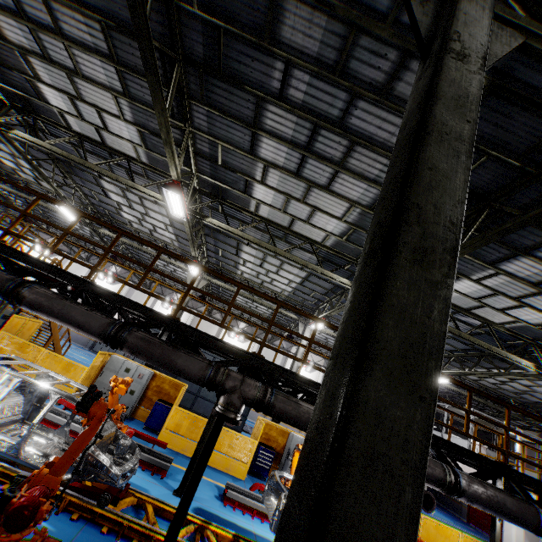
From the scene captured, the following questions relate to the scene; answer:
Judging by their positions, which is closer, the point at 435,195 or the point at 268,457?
the point at 435,195

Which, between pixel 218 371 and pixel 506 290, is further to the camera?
pixel 506 290

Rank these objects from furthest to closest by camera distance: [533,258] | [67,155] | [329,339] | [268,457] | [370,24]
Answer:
1. [329,339]
2. [268,457]
3. [67,155]
4. [533,258]
5. [370,24]

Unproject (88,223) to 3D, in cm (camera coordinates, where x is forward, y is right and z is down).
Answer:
(1681, -1132, -297)

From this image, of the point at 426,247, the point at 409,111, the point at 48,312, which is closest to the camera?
the point at 426,247

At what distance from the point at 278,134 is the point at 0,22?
311 inches

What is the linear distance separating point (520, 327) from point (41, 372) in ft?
51.3

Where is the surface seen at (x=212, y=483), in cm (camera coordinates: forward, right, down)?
(973, -208, 765)

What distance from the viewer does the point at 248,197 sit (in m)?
9.54

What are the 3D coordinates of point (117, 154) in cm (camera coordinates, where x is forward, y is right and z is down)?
(1020, -578, -438)

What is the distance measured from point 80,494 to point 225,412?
3993mm

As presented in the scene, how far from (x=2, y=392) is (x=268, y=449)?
35.0 ft

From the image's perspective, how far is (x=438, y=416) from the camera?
3191 centimetres

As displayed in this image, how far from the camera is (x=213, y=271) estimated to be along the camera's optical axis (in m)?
6.27

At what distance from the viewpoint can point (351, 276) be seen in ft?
38.3

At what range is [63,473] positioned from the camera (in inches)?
168

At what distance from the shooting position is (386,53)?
4531 mm

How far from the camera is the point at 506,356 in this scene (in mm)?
10156

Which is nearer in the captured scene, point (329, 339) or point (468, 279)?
point (468, 279)

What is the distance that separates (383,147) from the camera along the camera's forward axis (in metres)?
6.02

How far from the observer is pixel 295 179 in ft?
26.2

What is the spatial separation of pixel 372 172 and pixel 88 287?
7023 millimetres

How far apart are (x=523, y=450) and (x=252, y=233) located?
13.4 metres
